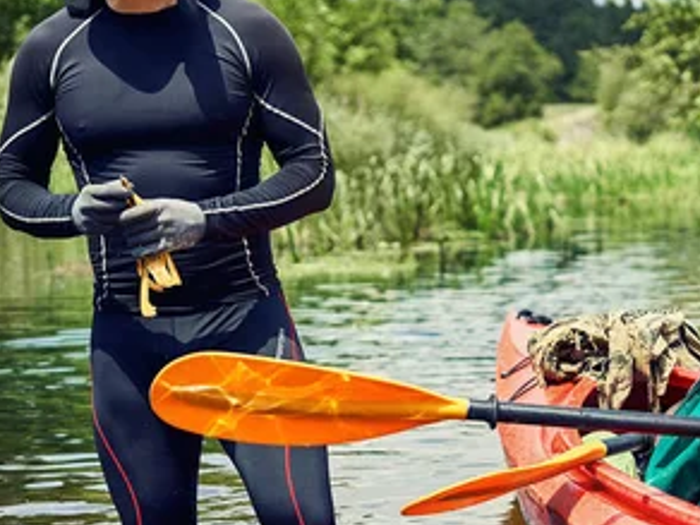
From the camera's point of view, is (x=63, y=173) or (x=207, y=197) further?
(x=63, y=173)

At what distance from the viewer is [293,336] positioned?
5.17m

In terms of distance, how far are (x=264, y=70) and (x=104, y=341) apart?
0.85 m

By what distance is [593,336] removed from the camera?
678 centimetres

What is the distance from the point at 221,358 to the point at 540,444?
5.53ft

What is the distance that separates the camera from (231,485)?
766 cm

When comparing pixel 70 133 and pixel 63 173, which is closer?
pixel 70 133

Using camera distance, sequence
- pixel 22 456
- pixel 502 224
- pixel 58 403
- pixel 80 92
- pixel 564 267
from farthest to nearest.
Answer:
pixel 502 224 → pixel 564 267 → pixel 58 403 → pixel 22 456 → pixel 80 92

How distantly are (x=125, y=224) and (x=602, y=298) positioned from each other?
9.79m

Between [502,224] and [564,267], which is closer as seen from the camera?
[564,267]

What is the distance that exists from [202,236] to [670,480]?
1.57m

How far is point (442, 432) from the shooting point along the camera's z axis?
8.77 meters

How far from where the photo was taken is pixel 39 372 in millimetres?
11046

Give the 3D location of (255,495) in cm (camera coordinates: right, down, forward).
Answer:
(-26, 63, 509)

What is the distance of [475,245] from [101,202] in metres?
14.8

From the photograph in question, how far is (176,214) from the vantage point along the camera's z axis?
4783 millimetres

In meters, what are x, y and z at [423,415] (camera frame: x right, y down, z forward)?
(0.21, 0.43, 5.28)

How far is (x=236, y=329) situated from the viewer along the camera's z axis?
16.5ft

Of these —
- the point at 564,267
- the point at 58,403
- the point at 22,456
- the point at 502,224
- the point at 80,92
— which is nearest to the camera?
the point at 80,92

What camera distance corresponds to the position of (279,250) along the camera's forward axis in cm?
1772

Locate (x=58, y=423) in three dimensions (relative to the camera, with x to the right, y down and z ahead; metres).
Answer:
(-1.43, 0.79, 9.28)

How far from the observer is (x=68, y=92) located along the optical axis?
501 centimetres

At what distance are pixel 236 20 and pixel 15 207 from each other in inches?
31.1
